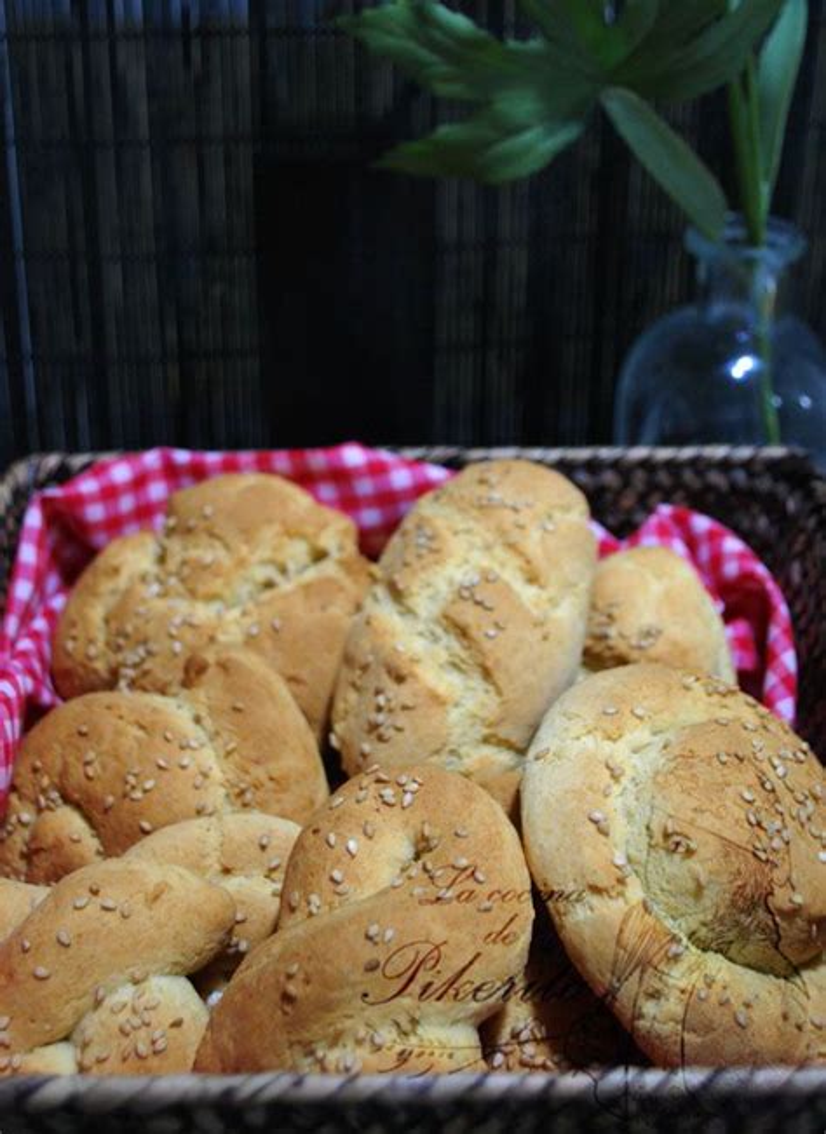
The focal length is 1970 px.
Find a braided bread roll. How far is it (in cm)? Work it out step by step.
Position in the image: (469, 627)
Edge pixels: (399, 767), (546, 471)
Span in pixels = √((546 - 399)² + (767 - 471)²) = 330 px
Physical span ≈ 10.9 cm
Distance = focal length × physical span / span in pixels = 1970 × 10.9 / 330 = 65.1 cm
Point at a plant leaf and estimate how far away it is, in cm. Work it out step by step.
Position in the image: (483, 150)
Edge pixels: (379, 162), (579, 135)
Span in pixels = √((579 - 379)² + (162 - 135)²) = 202 px
Physical span ≈ 7.8 cm
Distance = focal length × physical span / span in pixels = 1970 × 7.8 / 202 = 76.1 cm
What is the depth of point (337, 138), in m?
0.854
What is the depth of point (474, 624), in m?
0.644
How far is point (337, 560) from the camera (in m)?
0.706
